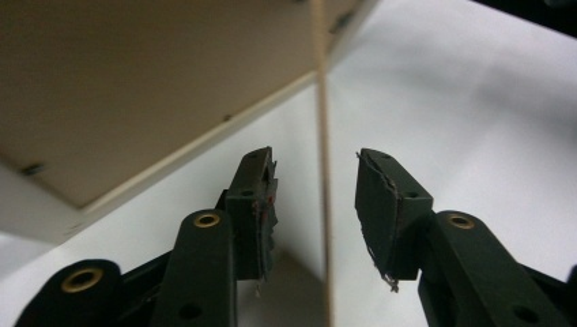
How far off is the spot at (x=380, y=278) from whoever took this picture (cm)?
Approx. 18.1 cm

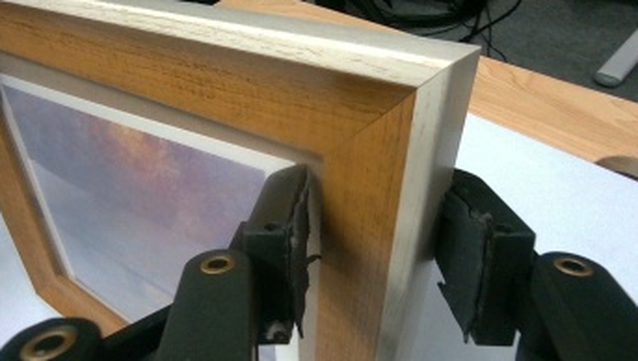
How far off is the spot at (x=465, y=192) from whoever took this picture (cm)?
Approx. 8.7 cm

